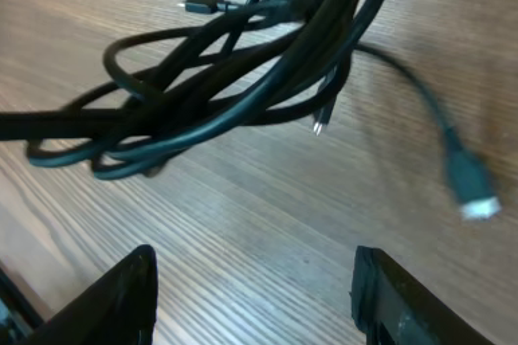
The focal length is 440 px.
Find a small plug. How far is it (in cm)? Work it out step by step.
Location: (470, 179)
Endpoints: (448, 129), (486, 218)
Size in the image = sqrt((486 - 448)^2 + (218 - 129)^2) = 97 px
True size ≈ 5.1 cm
Depth = focal length * true size / size in the image = 440 * 5.1 / 97 = 23.1 cm
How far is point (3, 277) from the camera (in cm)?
56.6
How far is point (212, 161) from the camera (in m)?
0.36
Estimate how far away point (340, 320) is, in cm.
28.5
